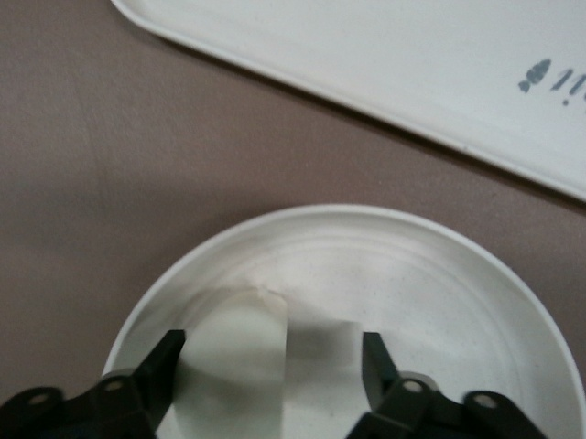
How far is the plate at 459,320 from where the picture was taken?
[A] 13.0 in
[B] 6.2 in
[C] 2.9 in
B
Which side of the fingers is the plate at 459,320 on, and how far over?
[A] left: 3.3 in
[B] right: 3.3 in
B
